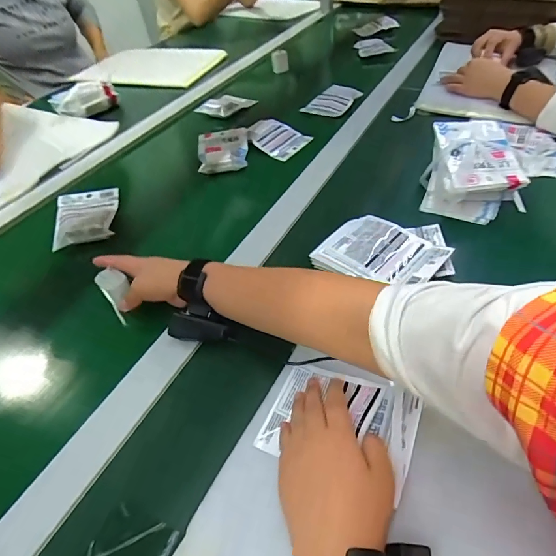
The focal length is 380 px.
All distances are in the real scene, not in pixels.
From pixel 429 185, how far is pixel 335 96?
0.37 metres

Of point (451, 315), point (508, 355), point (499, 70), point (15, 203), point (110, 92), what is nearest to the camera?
point (508, 355)

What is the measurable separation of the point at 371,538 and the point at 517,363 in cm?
15.5

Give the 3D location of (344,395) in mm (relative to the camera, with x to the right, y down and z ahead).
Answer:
(63, 111, 358)

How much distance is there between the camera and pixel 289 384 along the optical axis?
15.83 inches

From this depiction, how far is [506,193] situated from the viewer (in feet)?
1.72

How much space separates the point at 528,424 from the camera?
215mm

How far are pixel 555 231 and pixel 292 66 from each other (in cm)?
117.5

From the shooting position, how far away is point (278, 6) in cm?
165.4

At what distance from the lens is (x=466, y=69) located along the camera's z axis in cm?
79.6

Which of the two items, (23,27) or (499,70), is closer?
(499,70)

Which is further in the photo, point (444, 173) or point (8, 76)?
point (8, 76)

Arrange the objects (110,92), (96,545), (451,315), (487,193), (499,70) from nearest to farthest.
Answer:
1. (451,315)
2. (96,545)
3. (487,193)
4. (499,70)
5. (110,92)

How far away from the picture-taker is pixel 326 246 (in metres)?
0.53

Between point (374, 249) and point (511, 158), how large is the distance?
249 mm

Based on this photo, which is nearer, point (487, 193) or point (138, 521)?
point (138, 521)

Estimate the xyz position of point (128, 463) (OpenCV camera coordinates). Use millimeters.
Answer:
(-147, 182, 387)

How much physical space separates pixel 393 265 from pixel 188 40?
50.85 inches

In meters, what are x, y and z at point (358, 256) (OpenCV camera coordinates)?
(0.109, -0.029, 0.505)

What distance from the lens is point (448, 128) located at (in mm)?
580

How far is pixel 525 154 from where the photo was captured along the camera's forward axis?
625mm

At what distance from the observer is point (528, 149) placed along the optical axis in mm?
638

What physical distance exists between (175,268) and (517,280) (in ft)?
2.11
